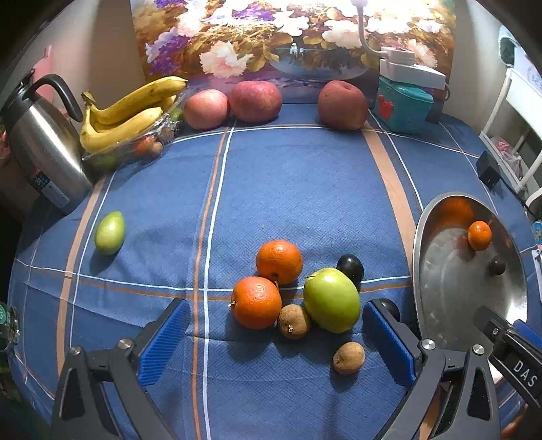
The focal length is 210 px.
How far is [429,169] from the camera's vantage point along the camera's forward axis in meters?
0.230

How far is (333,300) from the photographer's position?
0.431 feet

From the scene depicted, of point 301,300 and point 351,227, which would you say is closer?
point 301,300

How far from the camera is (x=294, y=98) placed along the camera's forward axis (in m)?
0.305

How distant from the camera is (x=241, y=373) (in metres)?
0.141

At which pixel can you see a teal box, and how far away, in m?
(403, 105), 0.224 m

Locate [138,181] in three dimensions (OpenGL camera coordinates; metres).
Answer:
(-0.195, 0.081, -0.245)

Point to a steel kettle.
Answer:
(44, 146)

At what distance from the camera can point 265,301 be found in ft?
0.453

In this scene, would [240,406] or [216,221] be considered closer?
[240,406]

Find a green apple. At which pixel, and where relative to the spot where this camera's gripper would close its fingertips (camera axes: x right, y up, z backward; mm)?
[331,300], offset (39, -7, -1)

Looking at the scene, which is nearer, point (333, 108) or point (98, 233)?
point (98, 233)

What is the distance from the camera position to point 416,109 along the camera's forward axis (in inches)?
8.74

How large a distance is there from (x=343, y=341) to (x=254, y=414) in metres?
0.097

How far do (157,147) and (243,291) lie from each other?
0.254 metres

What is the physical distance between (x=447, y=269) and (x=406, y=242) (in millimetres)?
65

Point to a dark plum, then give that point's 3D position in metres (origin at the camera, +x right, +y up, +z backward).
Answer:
(350, 267), at (0.062, -0.024, -0.159)

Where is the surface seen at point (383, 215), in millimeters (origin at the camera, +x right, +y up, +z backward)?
(117, 25, -199)

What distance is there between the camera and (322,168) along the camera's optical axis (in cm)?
23.0

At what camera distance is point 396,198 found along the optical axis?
0.680 ft

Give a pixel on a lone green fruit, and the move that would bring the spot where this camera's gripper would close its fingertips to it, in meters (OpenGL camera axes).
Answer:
(109, 233), offset (-0.182, 0.041, -0.046)

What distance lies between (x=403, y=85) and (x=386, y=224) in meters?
0.233
